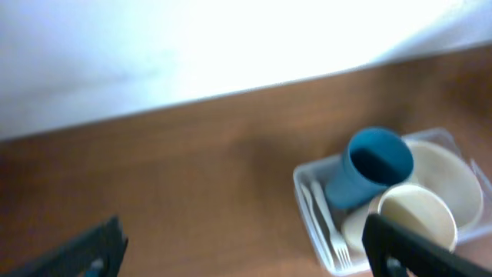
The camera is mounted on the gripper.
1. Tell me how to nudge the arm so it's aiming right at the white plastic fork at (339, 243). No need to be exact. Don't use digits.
Eighteen centimetres right, thirty-one centimetres down
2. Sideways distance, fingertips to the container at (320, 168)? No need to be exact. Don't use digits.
Fourteen centimetres right
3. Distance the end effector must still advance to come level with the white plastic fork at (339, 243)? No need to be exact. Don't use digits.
Twenty-seven centimetres
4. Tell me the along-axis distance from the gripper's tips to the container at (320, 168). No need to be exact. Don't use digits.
Thirty-four centimetres
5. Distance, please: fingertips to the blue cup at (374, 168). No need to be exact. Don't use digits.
Forty-one centimetres
